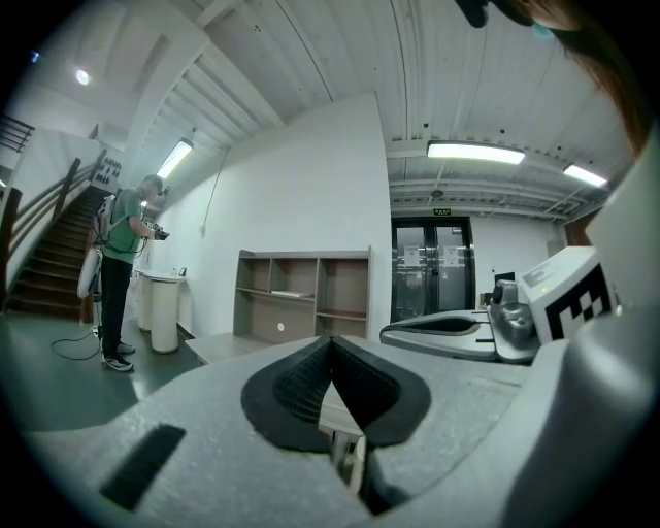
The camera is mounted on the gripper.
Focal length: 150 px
### which is nearer, pixel [398, 333] or pixel [447, 151]
A) pixel [447, 151]
B) pixel [398, 333]
B)

### Pixel [321, 160] or pixel [235, 151]: which one is nearer the camera?
A) pixel [321, 160]
B) pixel [235, 151]
A)

### In terms of distance from the camera, does pixel [235, 300] exceed pixel [439, 178]?
A) Yes
B) No
B)

